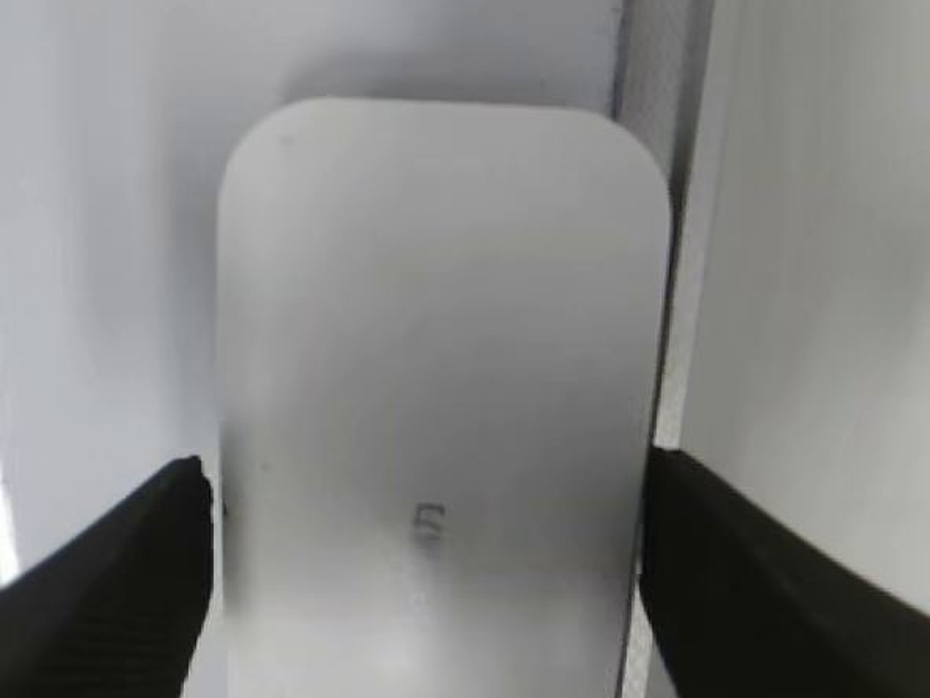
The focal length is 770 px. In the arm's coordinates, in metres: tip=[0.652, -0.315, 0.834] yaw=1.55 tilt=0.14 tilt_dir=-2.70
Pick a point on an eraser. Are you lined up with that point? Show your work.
Eraser: pixel (443, 340)
Spot straight below the gripper: (423, 505)
Offset right in the picture ≈ 0.003 m
Offset up in the picture ≈ 0.029 m
Picture right, in the arm's axes = (cos(yaw), sin(yaw)) = (cos(1.55), sin(1.55)) = (0.021, 1.000)
Picture up, in the arm's axes = (-sin(yaw), cos(yaw)) = (-1.000, 0.021)
Move = offset right × picture right + offset up × picture up = 0.003 × (0.021, 1.000) + 0.029 × (-1.000, 0.021) = (-0.029, 0.004) m
Target = tip + move = (0.652, -0.315) + (-0.029, 0.004) = (0.623, -0.311) m
Distance to move = √((-0.029)² + 0.004²) = 0.029 m
Lined up (within 0.02 m)? 0.029 ≥ 0.02, so no
